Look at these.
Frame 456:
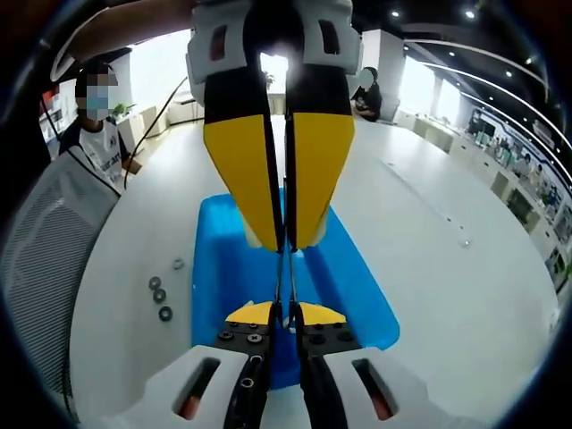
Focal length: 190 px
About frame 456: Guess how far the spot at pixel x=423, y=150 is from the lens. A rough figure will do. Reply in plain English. 569 millimeters from the camera.
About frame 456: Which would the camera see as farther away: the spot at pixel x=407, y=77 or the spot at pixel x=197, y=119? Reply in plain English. The spot at pixel x=197, y=119 sits farther back.
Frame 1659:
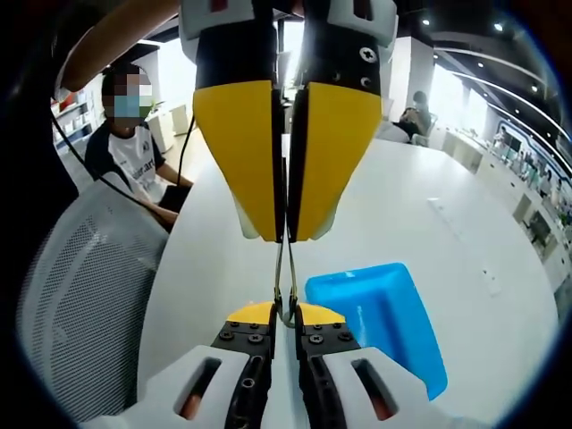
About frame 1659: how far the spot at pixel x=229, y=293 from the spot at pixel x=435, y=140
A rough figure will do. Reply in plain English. It comes to 3261 millimeters.
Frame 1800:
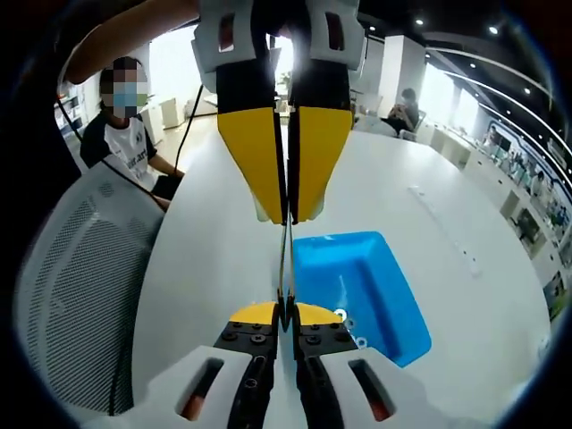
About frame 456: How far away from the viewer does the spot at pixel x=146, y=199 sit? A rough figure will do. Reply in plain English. The camera is 254 millimeters from the spot at pixel x=146, y=199.
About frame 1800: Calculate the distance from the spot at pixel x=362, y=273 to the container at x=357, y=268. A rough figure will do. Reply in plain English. My estimate is 10 millimeters.
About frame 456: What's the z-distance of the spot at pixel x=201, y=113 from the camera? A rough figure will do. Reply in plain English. I'd say 3384 millimeters.
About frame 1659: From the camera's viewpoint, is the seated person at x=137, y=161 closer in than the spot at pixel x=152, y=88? Yes
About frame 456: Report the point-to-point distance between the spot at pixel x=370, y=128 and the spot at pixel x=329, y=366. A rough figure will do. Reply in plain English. About 815 millimeters, straight-line.
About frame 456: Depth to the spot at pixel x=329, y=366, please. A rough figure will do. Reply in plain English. It's roughly 49 millimeters from the lens.
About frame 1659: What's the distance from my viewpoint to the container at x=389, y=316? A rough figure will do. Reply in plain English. It's about 184 millimeters away.
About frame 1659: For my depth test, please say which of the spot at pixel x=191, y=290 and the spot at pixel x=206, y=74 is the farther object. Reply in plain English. The spot at pixel x=191, y=290 is more distant.
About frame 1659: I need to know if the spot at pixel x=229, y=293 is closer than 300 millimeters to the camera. Yes
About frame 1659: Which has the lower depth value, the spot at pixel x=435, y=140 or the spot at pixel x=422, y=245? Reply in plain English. The spot at pixel x=422, y=245 is closer to the camera.
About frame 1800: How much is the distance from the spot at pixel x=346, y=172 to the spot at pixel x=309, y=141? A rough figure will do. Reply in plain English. roughly 416 millimeters
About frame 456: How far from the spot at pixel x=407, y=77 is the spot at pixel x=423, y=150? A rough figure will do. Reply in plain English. Looks like 3662 millimeters.
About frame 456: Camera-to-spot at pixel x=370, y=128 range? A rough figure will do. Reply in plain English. 665 millimeters.
